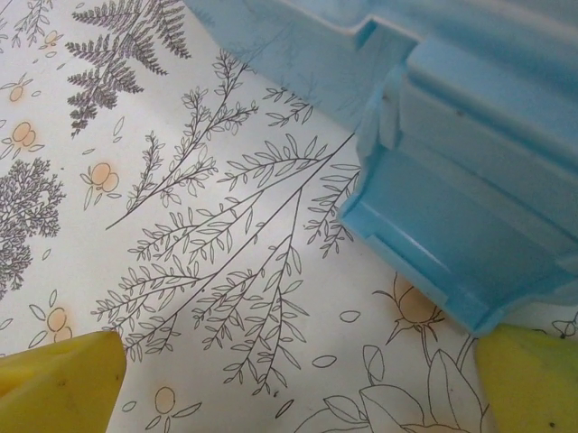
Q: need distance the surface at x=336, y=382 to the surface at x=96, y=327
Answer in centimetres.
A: 9.3 centimeters
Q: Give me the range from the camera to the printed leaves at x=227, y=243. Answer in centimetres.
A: 12.4 centimeters
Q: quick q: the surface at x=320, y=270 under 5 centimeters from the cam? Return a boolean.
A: false
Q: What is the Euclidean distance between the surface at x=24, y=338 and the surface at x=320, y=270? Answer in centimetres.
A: 12.6 centimeters
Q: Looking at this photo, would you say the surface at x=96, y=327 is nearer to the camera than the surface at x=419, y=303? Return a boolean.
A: false
